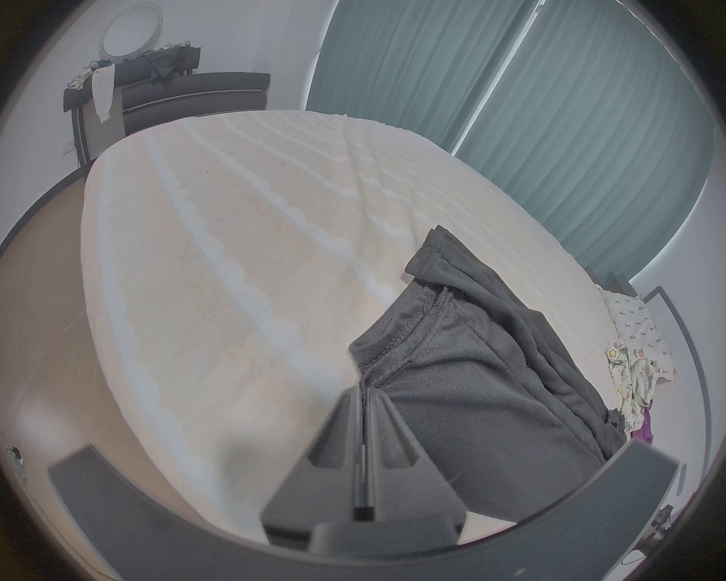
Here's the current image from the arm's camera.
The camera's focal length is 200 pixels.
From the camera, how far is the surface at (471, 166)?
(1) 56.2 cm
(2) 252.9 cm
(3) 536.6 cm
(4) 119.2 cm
(4)

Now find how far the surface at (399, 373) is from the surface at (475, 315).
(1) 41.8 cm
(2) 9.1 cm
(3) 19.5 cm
(2)

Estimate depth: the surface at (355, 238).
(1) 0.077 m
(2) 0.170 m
(2)

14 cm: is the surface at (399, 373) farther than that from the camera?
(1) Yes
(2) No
(2)

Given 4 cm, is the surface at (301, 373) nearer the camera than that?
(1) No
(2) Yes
(1)

